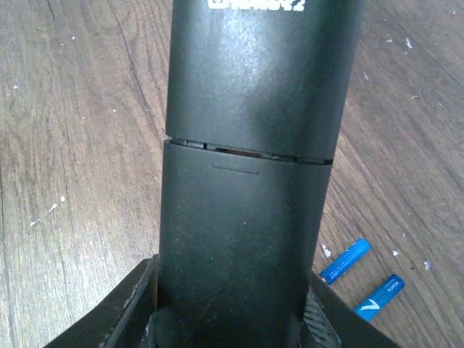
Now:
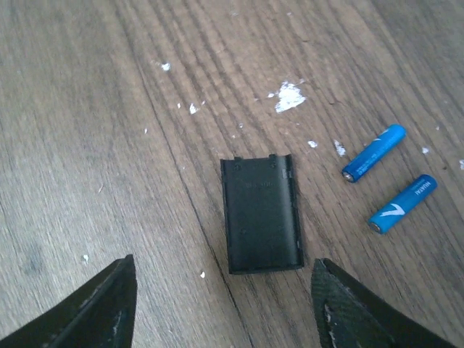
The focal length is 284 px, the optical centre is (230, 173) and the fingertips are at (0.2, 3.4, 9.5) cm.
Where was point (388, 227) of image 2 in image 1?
[368, 318]
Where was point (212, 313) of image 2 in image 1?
out of view
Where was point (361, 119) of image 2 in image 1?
[342, 227]
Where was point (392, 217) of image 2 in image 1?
[370, 311]
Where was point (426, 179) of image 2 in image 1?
[395, 279]
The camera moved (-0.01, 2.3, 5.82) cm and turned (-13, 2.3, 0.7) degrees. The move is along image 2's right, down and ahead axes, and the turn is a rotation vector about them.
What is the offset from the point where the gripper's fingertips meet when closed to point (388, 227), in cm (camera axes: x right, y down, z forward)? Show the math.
In image 1: (368, 318)
Lens distortion: small
Without the rotation = (368, 318) rotated by (13, -2.3, -0.7) degrees = (345, 241)
Shift in x = 345 - 388 = -43 px
Pixels from centre = 345 - 230 = 115 px
Depth = (focal length * move right - pixels from centre * move ahead) / shift = (284 * (-0.01) - 115 * 5.82) / (-43) = (-2.84 - 669.3) / (-43) = -672.14 / (-43) = 15.6 cm
Right of the camera = (x - centre x) * depth / focal length = (388 - 230) * 15.6 / 284 = 8.7 cm
Down from the camera = (y - centre y) * depth / focal length = (227 - 173) * 15.6 / 284 = 3.0 cm
From the fingertips = (right, down, depth) - fingertips = (8.7, 3.0, 15.6) - (0.2, 3.4, 9.5) = (8.5, -0.4, 6.1) cm
Between the fingers? no
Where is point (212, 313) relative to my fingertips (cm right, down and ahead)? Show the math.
In image 1: out of view, so can't triangulate
Depth by eye ~ 14.9 cm
Right of the camera = (x - centre x) * depth / focal length = (212 - 230) * 14.9 / 284 = -0.9 cm
Down from the camera = (y - centre y) * depth / focal length = (313 - 173) * 14.9 / 284 = 7.3 cm
From the fingertips = (right, down, depth) - fingertips = (-0.9, 7.3, 14.9) - (0.2, 3.4, 9.5) = (-1.1, 3.9, 5.4) cm
Between the fingers? no
